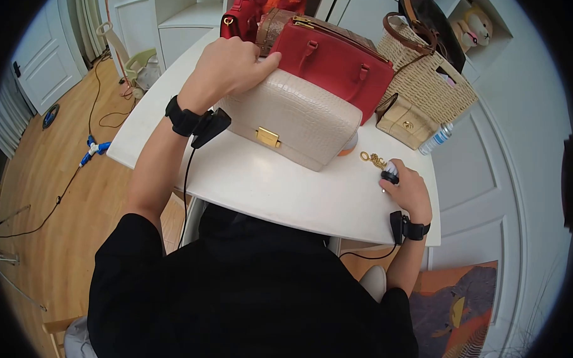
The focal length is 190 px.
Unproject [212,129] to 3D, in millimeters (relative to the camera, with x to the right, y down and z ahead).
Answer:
(-109, -74, 267)

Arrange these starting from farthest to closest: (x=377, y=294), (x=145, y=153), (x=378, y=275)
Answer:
(x=378, y=275), (x=377, y=294), (x=145, y=153)

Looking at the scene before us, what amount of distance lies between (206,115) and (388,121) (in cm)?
48.0

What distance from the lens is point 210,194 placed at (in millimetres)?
324

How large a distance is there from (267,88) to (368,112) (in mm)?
304

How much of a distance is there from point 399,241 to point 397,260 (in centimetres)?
5.1

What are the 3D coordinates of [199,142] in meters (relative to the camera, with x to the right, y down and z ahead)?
(-0.134, -0.058, 0.275)

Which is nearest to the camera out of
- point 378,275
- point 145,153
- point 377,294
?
point 145,153

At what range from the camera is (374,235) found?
37.3 centimetres

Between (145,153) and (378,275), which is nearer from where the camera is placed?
(145,153)

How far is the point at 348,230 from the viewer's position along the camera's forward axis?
36.5 cm

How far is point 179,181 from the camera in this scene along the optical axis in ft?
0.998

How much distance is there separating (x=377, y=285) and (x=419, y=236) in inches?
5.88

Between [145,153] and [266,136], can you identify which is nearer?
[145,153]

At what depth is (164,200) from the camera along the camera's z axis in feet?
0.917

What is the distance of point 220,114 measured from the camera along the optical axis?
0.259 meters

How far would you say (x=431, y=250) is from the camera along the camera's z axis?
98.2cm

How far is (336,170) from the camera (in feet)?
1.341

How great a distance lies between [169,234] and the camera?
880mm

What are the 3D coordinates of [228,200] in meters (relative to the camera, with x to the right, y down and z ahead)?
(-0.103, 0.038, 0.329)

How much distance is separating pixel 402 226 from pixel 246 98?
38.3 cm

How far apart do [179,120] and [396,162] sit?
1.409 feet
